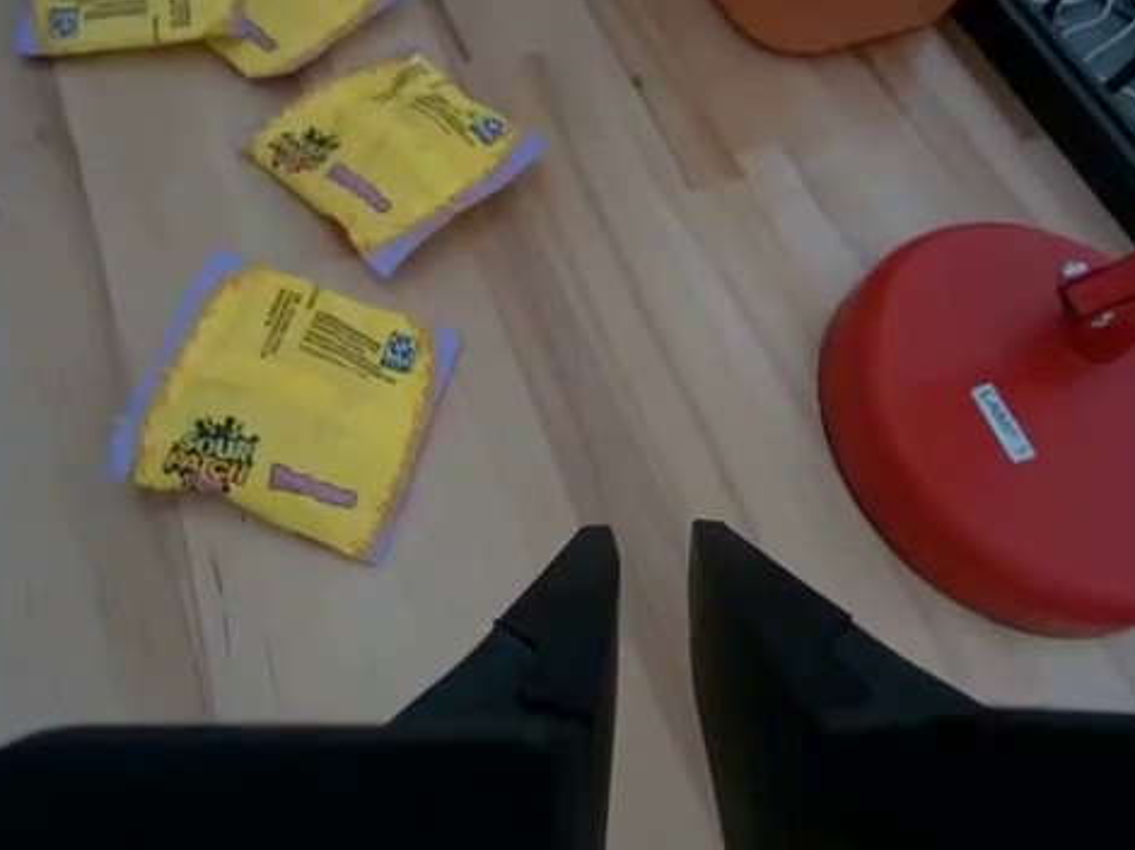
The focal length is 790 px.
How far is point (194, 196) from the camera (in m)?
0.262
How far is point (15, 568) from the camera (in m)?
0.205
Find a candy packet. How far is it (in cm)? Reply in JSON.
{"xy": [112, 20], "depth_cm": 27.6}
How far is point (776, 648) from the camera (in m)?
0.068
